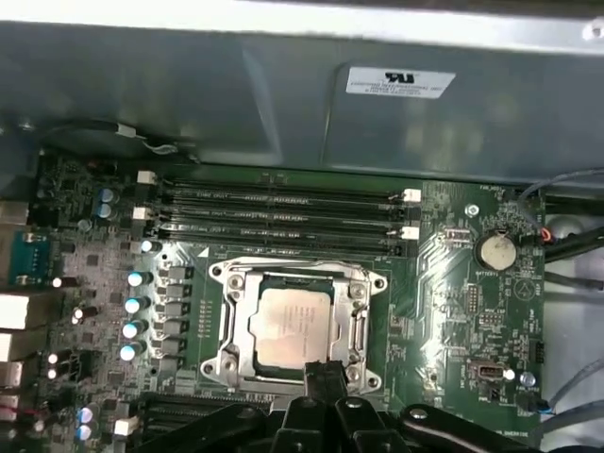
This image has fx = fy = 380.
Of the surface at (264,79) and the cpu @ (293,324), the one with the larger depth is the cpu @ (293,324).
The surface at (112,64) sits 11 centimeters from the camera.
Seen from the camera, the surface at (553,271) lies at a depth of 23 centimeters.
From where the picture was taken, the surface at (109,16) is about 7 centimeters away.
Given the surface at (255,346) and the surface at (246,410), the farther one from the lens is the surface at (255,346).
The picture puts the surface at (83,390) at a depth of 21 centimeters.
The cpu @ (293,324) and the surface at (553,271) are 17 centimeters apart.
